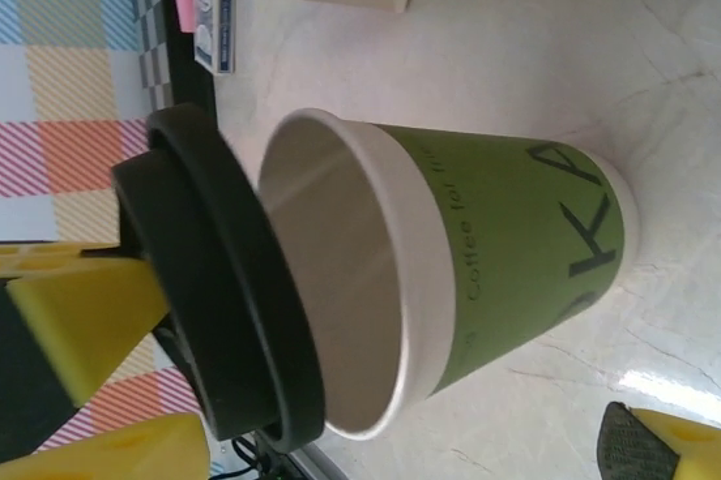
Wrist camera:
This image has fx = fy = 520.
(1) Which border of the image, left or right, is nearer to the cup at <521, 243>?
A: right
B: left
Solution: A
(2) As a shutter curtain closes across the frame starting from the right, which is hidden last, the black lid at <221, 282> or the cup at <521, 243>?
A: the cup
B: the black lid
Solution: B
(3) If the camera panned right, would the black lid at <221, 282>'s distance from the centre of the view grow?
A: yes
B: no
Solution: A
